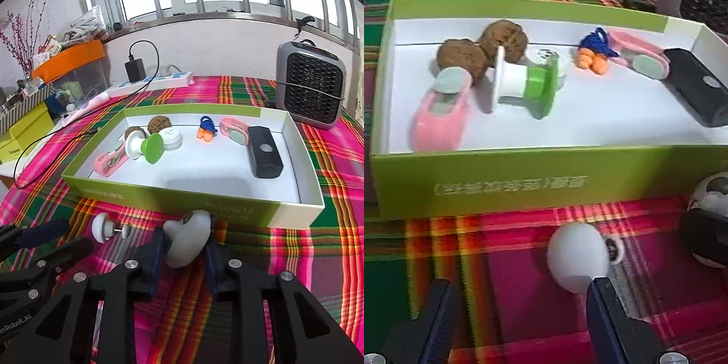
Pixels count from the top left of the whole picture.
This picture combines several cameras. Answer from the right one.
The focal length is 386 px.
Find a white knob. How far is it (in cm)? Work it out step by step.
Pixel: (579, 266)
Endpoints: (554, 233), (608, 277)
Size in the image = √((608 − 554)² + (277 − 233)²) = 70 px
Real size ≈ 2.5 cm
Depth = focal length × real size / size in the image = 386 × 2.5 / 70 = 13.8 cm
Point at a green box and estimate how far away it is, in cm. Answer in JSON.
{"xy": [584, 179], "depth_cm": 15.3}
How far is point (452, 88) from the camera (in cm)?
17.3
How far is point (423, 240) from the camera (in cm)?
14.6
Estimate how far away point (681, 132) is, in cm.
21.8
